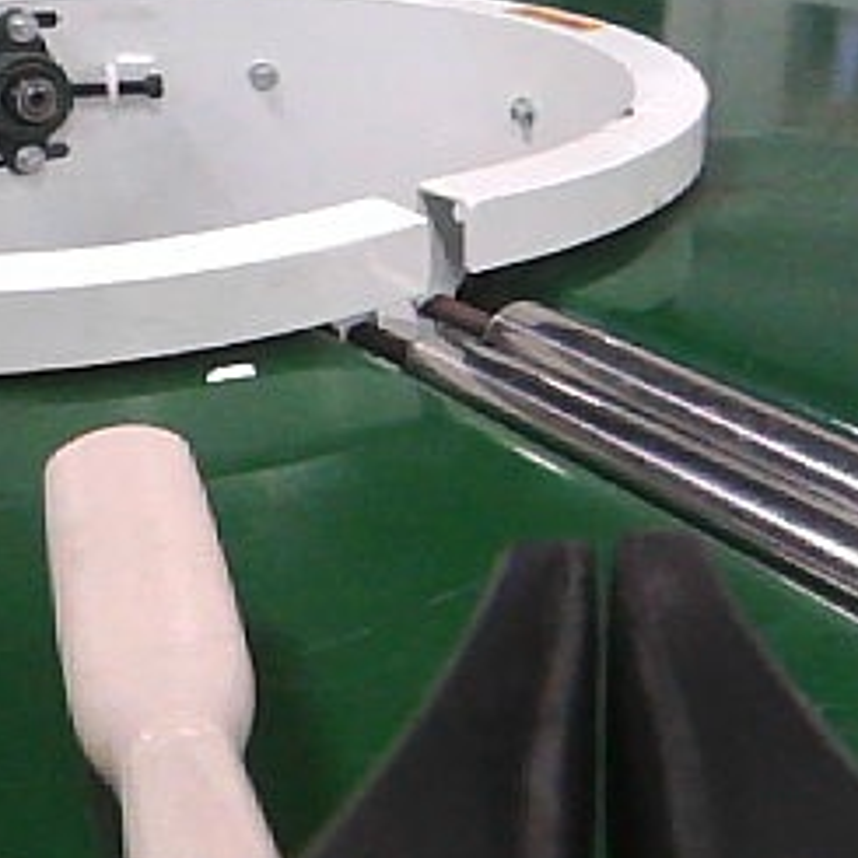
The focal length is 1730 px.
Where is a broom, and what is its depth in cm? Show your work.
Location: (155, 660)
Opposite edges: (74, 725), (252, 684)
Size in pixels = √((252 − 74)² + (725 − 684)²) = 183 px
Physical size ≈ 3.5 cm
Distance = focal length × physical size ÷ size in pixels = 1730 × 3.5 ÷ 183 = 33.1 cm
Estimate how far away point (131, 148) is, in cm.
115.2
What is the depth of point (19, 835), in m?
0.392
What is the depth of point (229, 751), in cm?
31.7
